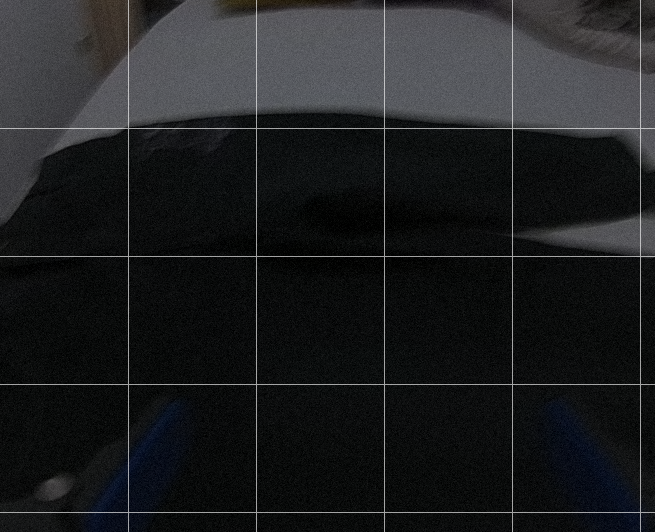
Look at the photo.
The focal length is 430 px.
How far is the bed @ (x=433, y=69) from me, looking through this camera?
Roughly 68.3 cm.

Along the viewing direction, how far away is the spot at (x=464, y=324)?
Roughly 27.9 cm.

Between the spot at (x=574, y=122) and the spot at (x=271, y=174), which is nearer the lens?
The spot at (x=271, y=174) is nearer.

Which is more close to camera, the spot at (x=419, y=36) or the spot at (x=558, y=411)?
Going with the spot at (x=558, y=411).

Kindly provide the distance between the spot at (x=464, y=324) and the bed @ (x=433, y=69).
approx 56.2 cm

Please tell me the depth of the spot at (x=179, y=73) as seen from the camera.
It's 66.4 cm away.

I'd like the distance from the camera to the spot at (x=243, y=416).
It's roughly 23.1 cm from the lens.

